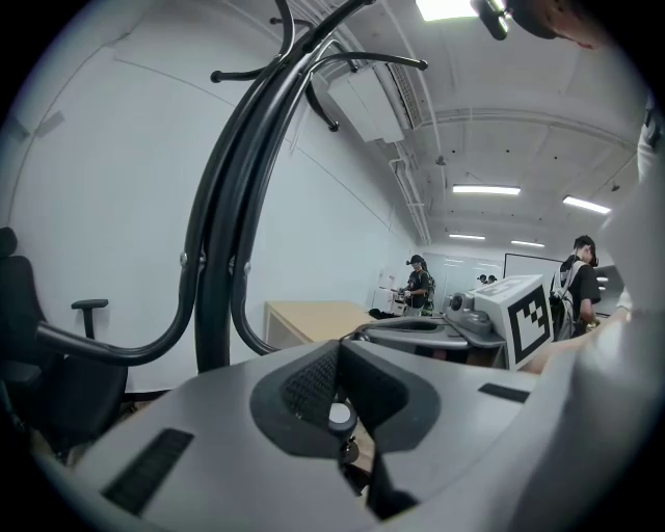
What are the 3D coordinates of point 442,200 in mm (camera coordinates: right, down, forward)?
(3276, -1965, 4069)

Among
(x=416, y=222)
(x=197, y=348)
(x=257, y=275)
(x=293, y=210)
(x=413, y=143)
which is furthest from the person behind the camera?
(x=416, y=222)

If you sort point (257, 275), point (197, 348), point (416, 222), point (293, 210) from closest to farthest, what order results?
1. point (197, 348)
2. point (257, 275)
3. point (293, 210)
4. point (416, 222)

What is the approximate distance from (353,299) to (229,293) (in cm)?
235.9

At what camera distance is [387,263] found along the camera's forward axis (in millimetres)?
3369

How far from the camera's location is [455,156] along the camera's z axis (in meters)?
2.31

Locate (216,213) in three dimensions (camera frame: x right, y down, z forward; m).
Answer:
(-0.088, -0.038, 0.098)

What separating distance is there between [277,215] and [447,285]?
6.24 meters

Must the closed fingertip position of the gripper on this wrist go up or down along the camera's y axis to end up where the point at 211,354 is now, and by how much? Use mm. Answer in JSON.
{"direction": "down", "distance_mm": 25}

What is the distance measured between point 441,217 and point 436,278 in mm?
2293

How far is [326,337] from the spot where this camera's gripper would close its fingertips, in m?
0.73

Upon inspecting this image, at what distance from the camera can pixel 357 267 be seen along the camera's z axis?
235.1 cm

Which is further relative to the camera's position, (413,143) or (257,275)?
(413,143)

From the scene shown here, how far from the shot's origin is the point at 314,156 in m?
1.39

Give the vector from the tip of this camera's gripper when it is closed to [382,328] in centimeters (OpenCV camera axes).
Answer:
(4.1, 1.3, 4.1)

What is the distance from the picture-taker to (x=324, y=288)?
5.865 feet

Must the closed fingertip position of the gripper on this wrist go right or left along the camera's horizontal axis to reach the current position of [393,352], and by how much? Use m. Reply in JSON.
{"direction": "right", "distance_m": 0.029}

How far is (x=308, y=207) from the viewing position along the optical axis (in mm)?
1435

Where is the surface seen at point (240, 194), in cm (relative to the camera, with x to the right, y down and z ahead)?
(-7.3, -5.4, 10.6)

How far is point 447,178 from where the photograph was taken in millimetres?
2897

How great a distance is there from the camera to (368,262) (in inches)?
102.95

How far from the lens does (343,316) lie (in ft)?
3.93

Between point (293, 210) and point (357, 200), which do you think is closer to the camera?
point (293, 210)

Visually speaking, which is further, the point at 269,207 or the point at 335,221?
the point at 335,221

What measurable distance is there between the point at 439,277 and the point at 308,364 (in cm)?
662.5

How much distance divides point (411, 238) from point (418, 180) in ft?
6.89

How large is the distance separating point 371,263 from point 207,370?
2729 mm
